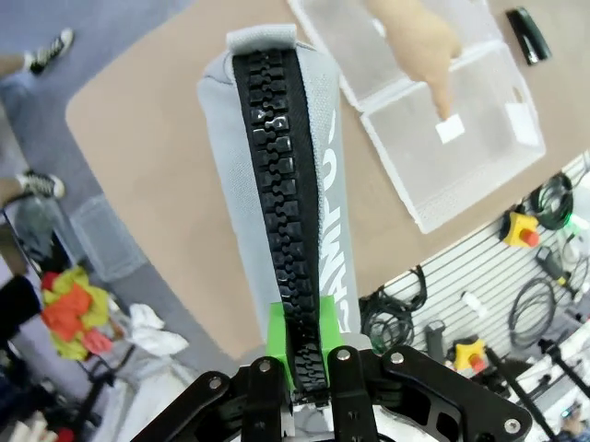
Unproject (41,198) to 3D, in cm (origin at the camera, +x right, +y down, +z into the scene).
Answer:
(-121.2, -13.1, 125.3)

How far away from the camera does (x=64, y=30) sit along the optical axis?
3.620 ft

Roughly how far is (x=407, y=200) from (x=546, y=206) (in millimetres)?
528

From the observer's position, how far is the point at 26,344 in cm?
166.0

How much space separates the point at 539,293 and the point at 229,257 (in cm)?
86.8

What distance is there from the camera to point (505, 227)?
2.359 feet

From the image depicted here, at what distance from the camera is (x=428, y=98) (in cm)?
50.4

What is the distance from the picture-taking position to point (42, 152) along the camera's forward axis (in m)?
1.28

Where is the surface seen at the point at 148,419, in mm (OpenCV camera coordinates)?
(-700, 914, 1289)

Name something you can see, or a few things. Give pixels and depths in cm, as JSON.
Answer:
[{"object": "pouch", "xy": [287, 183], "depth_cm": 11.5}]

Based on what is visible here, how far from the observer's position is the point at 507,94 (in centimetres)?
48.0

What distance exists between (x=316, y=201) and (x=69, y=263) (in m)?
1.64

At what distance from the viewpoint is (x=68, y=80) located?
1192 millimetres

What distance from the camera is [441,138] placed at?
20.70 inches

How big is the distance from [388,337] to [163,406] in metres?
1.27

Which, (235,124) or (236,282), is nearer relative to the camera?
(235,124)

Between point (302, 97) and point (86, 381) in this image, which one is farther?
point (86, 381)

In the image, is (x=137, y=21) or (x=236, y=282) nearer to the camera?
(x=236, y=282)
